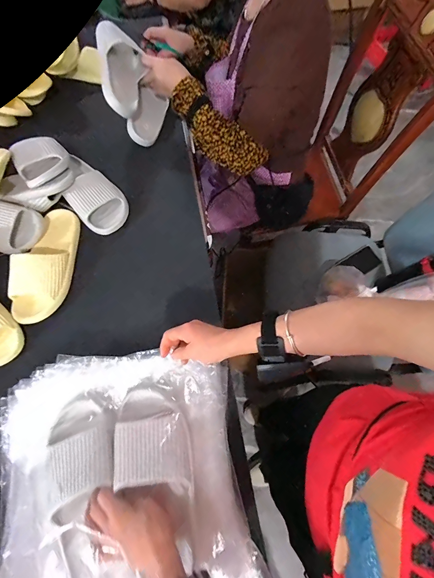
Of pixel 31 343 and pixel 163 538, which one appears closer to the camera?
pixel 163 538

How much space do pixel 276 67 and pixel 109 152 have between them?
506mm

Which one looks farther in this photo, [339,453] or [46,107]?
[46,107]

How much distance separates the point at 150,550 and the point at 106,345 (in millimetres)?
370

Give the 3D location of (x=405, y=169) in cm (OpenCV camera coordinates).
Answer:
(108.2, -68.5, 166.9)

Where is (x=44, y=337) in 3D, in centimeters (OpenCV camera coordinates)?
(-34.7, 9.8, 58.6)

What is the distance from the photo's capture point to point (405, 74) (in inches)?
32.50

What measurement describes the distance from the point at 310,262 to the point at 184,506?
853mm

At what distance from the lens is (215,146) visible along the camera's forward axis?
70.4 centimetres

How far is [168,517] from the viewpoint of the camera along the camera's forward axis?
38.8cm

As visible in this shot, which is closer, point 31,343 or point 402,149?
point 31,343

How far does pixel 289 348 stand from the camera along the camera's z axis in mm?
372

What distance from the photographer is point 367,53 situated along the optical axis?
3.051 feet

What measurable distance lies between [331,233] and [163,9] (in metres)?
1.129

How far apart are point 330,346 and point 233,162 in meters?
0.517

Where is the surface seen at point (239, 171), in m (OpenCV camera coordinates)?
(0.055, -0.291, 0.721)

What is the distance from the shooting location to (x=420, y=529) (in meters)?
0.164

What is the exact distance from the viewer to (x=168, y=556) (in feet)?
1.141

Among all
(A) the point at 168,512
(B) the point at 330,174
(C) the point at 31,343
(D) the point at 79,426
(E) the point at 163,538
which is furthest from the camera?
(B) the point at 330,174

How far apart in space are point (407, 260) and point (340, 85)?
0.689 metres

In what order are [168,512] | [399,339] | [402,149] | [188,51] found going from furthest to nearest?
[402,149]
[188,51]
[168,512]
[399,339]

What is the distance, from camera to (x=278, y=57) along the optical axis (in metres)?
0.768

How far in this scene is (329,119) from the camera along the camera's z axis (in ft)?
3.717
